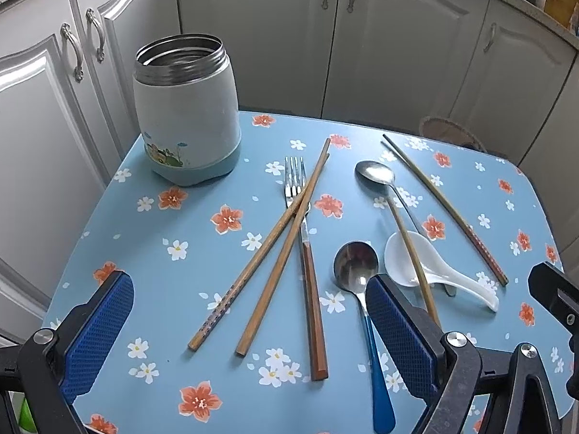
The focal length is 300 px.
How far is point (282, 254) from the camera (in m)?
0.241
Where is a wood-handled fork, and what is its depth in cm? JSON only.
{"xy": [303, 255], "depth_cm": 24.4}
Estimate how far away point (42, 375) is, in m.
0.051
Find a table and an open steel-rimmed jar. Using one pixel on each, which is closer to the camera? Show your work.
Table: pixel (137, 428), depth ≈ 15.6 cm
Open steel-rimmed jar: pixel (188, 110), depth ≈ 23.8 cm
Depths: 15.6 < 23.8
Closer to the camera: table
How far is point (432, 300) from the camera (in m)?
0.202
